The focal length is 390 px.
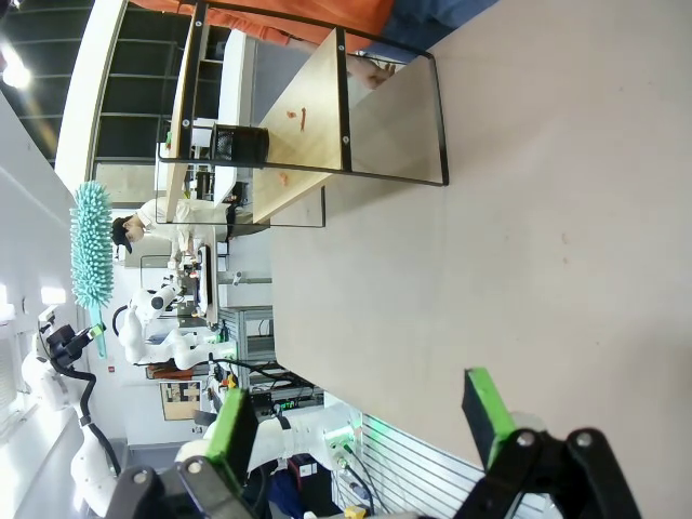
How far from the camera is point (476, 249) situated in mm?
464

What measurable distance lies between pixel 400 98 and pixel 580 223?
0.370 meters

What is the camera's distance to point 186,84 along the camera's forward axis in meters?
0.347

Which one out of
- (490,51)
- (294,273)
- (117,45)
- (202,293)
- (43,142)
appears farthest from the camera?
(117,45)

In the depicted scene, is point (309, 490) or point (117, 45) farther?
point (117, 45)

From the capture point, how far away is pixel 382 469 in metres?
0.900

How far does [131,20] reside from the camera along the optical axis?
4.727m

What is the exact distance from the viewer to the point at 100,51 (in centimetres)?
447.7

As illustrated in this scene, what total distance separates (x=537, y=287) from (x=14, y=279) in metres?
3.699

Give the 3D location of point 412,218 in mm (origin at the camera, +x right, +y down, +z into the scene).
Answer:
(100, -73, 579)

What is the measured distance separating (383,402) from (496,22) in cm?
61.9

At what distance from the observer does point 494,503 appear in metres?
0.074

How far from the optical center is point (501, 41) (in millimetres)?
396

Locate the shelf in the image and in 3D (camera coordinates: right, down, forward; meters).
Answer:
(292,120), at (-0.082, -0.225, 0.565)

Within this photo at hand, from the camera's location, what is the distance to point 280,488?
2.040 m

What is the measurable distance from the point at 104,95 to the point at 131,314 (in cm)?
484.9

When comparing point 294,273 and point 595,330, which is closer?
point 595,330

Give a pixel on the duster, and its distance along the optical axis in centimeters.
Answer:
(91, 243), 71.1 centimeters

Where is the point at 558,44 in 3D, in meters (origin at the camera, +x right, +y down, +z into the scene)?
(0.229, -0.240, 0.327)
